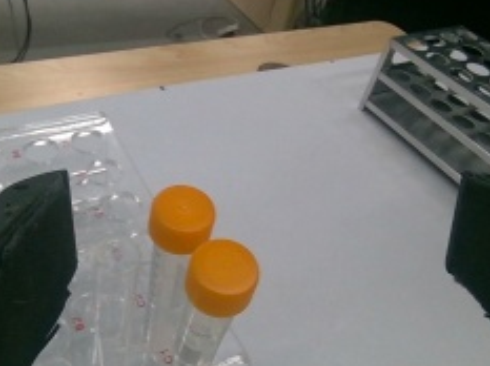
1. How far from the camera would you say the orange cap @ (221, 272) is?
Depth: 13 centimeters.
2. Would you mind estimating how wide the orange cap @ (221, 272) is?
Around 2 centimeters across.
